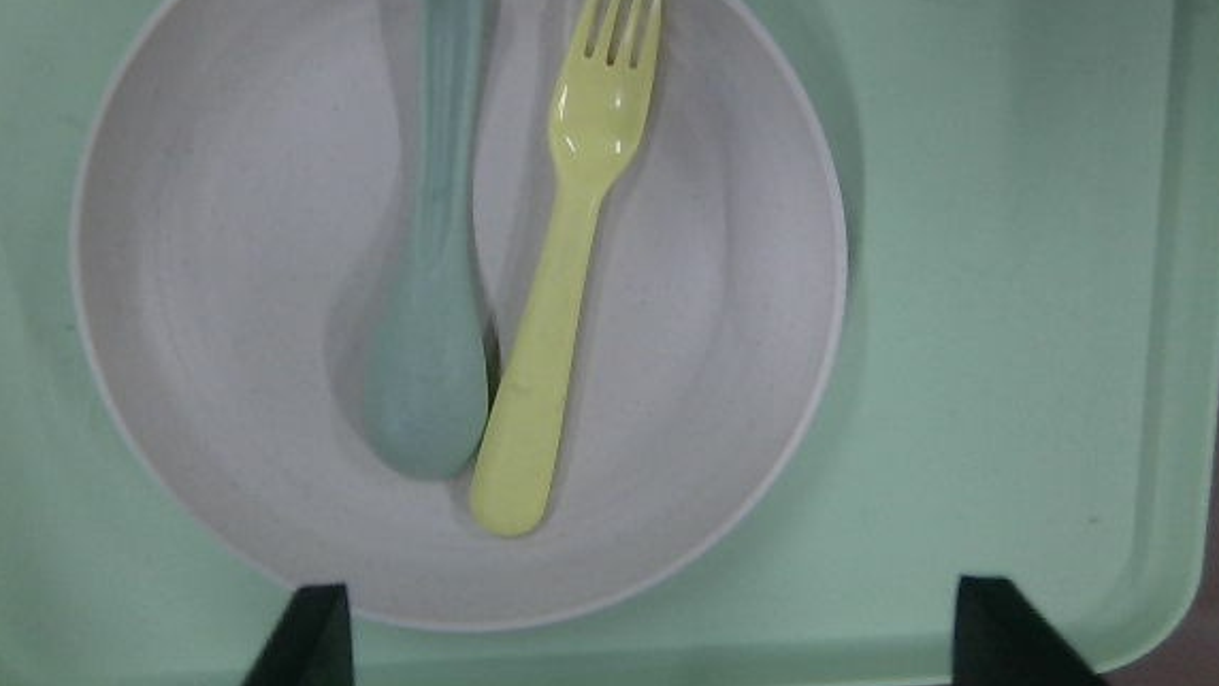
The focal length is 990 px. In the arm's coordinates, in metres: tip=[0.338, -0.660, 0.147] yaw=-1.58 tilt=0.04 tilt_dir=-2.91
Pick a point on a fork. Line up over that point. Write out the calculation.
Fork: pixel (599, 103)
Spot straight below the gripper: (611, 381)
Offset right in the image ≈ -0.003 m
Offset up in the image ≈ 0.080 m
Image right, in the arm's axes = (cos(yaw), sin(yaw)) = (cos(-1.58), sin(-1.58)) = (-0.009, -1.000)
Image up, in the arm's axes = (-sin(yaw), cos(yaw)) = (1.000, -0.009)
Move = offset right × image right + offset up × image up = -0.003 × (-0.009, -1.000) + 0.080 × (1.000, -0.009) = (0.080, 0.002) m
New position = tip + move = (0.338, -0.660) + (0.080, 0.002) = (0.418, -0.658) m
Distance to move = √(0.080² + 0.002²) = 0.080 m
Lined up before the move (within 0.02 m)? 0.080 ≥ 0.02, so no
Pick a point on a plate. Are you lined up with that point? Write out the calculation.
Plate: pixel (239, 205)
Spot straight below the gripper: (611, 381)
Offset right in the image ≈ -0.101 m
Offset up in the image ≈ 0.054 m
Image right, in the arm's axes = (cos(yaw), sin(yaw)) = (cos(-1.58), sin(-1.58)) = (-0.009, -1.000)
Image up, in the arm's axes = (-sin(yaw), cos(yaw)) = (1.000, -0.009)
Move = offset right × image right + offset up × image up = -0.101 × (-0.009, -1.000) + 0.054 × (1.000, -0.009) = (0.055, 0.101) m
New position = tip + move = (0.338, -0.660) + (0.055, 0.101) = (0.393, -0.559) m
Distance to move = √(0.055² + 0.101²) = 0.115 m
Lined up (within 0.02 m)? 0.115 ≥ 0.02, so no
